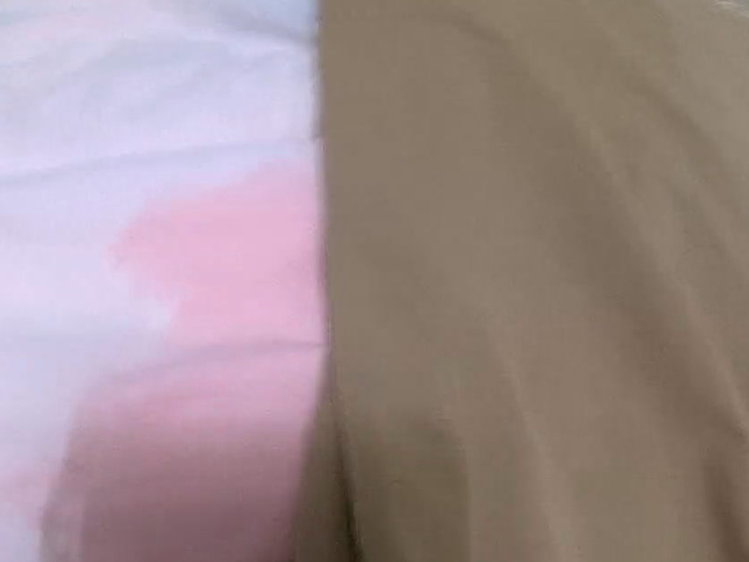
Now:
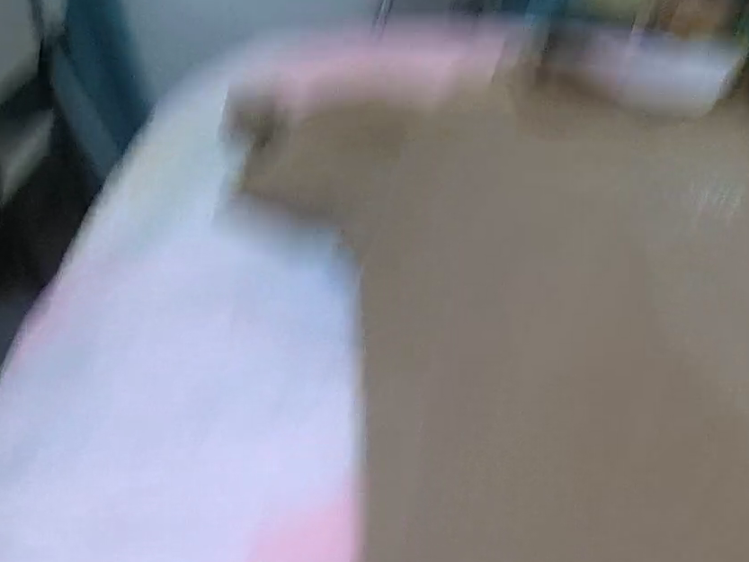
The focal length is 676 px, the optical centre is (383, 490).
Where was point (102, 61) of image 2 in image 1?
out of view
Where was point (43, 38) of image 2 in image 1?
out of view
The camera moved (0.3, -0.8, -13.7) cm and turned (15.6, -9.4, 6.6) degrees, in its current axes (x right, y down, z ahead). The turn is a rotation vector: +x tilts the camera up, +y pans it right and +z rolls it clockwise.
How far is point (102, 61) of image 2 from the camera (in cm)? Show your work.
In image 1: out of view, so can't triangulate
Depth ≈ 145.2 cm
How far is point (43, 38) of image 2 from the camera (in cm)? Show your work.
In image 1: out of view, so can't triangulate
Depth ≈ 104.8 cm
